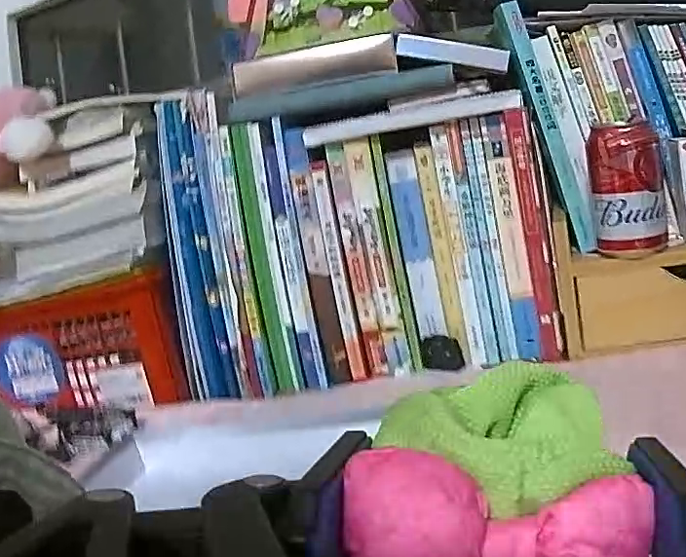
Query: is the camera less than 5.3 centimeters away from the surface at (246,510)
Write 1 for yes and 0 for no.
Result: 0
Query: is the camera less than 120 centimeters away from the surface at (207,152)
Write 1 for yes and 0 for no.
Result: 1
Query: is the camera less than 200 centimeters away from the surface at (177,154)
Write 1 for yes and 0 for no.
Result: 1
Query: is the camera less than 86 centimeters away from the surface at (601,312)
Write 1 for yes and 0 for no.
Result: 1
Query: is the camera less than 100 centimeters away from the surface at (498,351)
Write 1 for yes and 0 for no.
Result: 1
